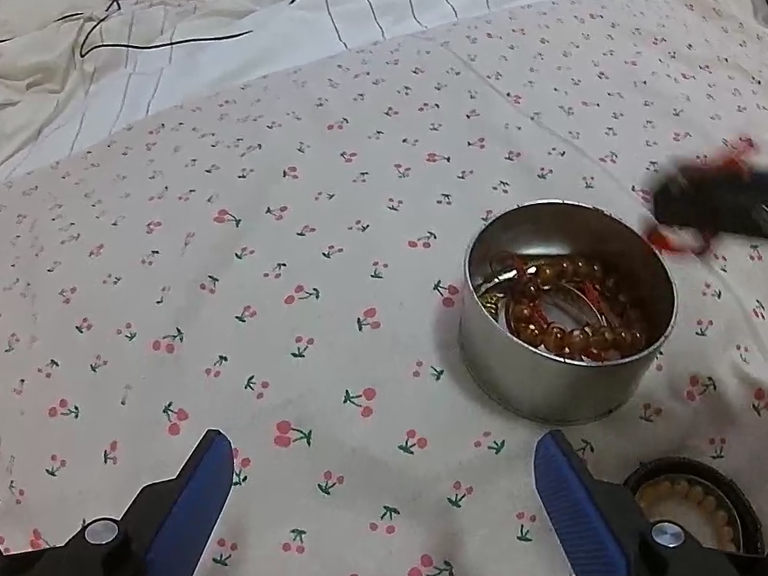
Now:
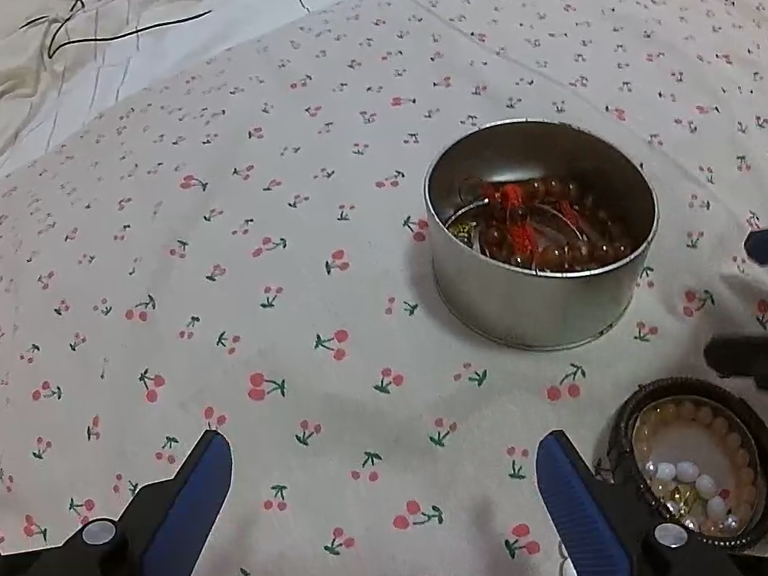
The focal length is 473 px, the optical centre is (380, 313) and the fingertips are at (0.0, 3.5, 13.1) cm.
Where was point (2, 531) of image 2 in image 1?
[7, 540]
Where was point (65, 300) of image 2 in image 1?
[87, 318]
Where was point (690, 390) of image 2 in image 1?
[686, 470]
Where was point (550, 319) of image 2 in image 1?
[565, 394]
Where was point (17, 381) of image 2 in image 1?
[32, 393]
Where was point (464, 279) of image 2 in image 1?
[489, 350]
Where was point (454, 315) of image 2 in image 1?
[477, 384]
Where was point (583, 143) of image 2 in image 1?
[612, 228]
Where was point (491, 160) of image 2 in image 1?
[525, 235]
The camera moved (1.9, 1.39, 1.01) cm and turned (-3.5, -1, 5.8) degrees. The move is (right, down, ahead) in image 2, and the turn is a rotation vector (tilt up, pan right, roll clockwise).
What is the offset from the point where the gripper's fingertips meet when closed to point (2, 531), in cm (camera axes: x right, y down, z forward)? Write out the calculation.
Same point in image 1: (7, 540)
Lens distortion: too large to triangulate
Estimated depth ≈ 17.1 cm
Right of the camera ≈ -20.2 cm
Down from the camera ≈ 11.7 cm
From the fingertips = (right, down, depth) - fingertips = (-20.2, 11.7, 17.1) - (0.0, 3.5, 13.1) = (-20.2, 8.2, 4.0) cm
Between the fingers? no
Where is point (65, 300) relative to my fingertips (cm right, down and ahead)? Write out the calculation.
Same point in image 1: (87, 318)
Lens distortion: too large to triangulate
Estimated depth ≈ 24.5 cm
Right of the camera ≈ -19.5 cm
Down from the camera ≈ -0.8 cm
From the fingertips = (right, down, depth) - fingertips = (-19.5, -0.8, 24.5) - (0.0, 3.5, 13.1) = (-19.5, -4.3, 11.4) cm
Between the fingers? no
